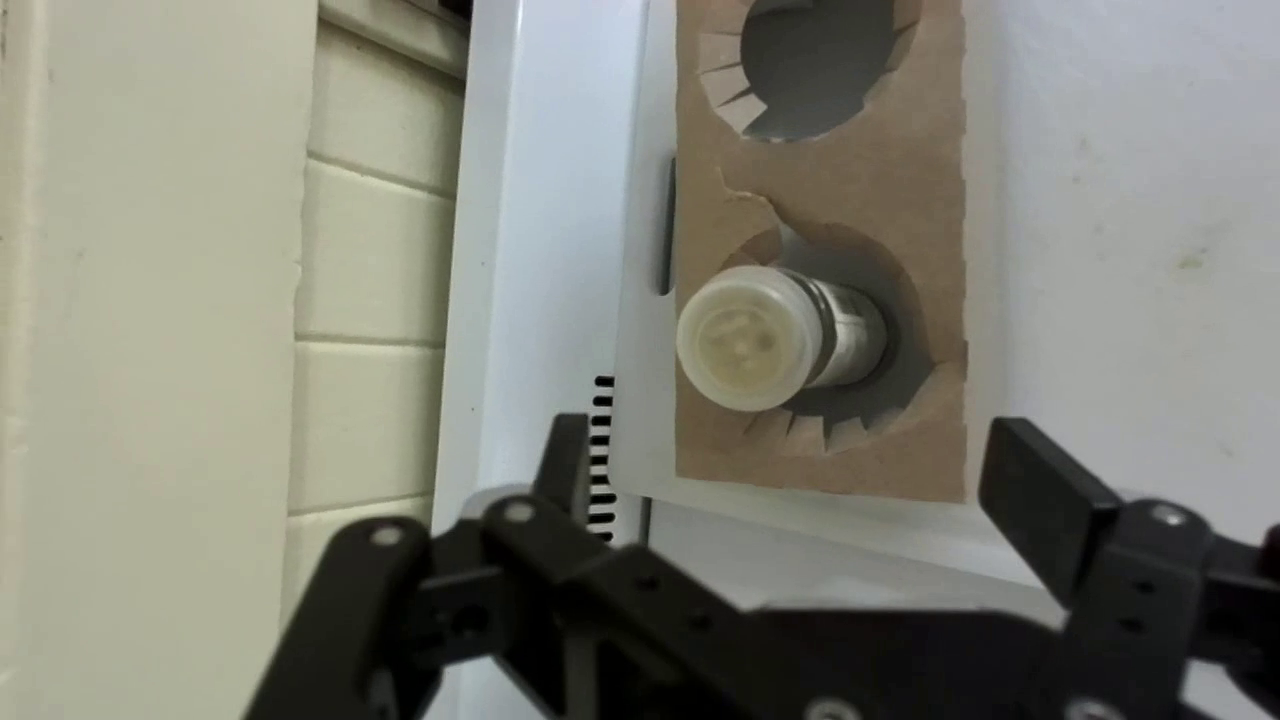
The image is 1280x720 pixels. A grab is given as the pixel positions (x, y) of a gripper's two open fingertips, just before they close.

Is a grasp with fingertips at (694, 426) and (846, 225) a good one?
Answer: Yes

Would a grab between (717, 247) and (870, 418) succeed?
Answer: Yes

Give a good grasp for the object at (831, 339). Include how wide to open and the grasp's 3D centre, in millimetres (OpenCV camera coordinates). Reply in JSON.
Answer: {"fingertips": [[776, 440], [782, 242]], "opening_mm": 68, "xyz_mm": [46, -7, 252]}

